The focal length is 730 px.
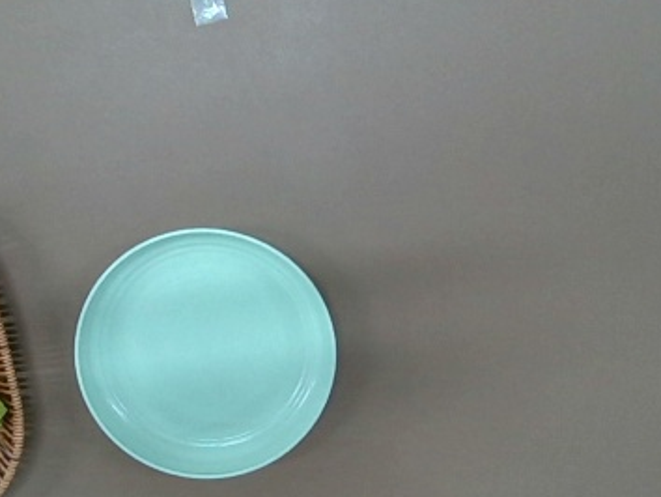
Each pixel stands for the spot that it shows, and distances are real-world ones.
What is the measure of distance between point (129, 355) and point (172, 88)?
210 millimetres

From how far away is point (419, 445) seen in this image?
0.599 metres

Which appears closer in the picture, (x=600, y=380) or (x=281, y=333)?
(x=281, y=333)

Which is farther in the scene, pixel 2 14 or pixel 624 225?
pixel 624 225

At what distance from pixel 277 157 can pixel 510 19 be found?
199mm

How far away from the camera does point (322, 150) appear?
1.806ft

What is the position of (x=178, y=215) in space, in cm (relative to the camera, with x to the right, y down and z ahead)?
(-11.8, -2.5, 54.9)

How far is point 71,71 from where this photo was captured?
1.715 feet

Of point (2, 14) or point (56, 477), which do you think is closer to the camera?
point (2, 14)

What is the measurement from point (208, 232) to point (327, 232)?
94 mm

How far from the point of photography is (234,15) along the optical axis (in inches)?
20.74

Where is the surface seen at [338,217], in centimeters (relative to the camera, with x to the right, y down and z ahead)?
(0.5, -2.4, 56.1)

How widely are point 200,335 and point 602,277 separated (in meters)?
0.318

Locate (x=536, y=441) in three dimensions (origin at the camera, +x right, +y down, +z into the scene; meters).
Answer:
(0.167, 0.158, 0.608)

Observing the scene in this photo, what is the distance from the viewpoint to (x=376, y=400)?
0.589m

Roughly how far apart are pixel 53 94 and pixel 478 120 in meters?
0.320

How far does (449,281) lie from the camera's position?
22.73 inches

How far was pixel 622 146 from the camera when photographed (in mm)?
570

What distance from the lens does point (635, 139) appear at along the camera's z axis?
57.0cm

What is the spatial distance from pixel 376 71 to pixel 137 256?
226 mm

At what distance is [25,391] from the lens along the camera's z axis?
1.844 feet
